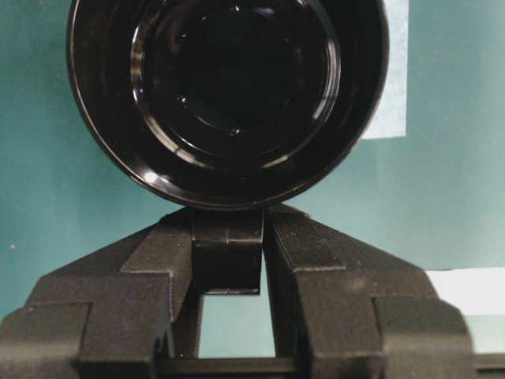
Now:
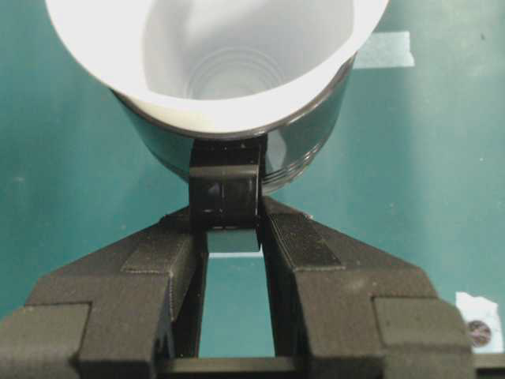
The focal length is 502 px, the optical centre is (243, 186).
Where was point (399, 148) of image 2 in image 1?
out of view
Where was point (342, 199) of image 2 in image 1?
out of view
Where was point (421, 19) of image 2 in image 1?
out of view
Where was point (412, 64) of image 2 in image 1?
out of view
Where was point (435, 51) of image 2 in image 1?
out of view
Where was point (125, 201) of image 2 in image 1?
out of view
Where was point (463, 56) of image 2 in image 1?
out of view
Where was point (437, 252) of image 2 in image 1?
out of view
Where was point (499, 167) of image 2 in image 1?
out of view
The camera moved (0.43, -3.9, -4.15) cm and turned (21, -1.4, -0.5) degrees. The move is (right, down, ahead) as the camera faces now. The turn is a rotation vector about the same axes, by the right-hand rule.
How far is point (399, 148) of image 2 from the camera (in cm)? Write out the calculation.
Match in image 1: out of view, so can't triangulate
Depth: about 23.0 cm
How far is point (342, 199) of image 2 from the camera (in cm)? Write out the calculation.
Match in image 1: out of view, so can't triangulate
Depth: about 22.8 cm
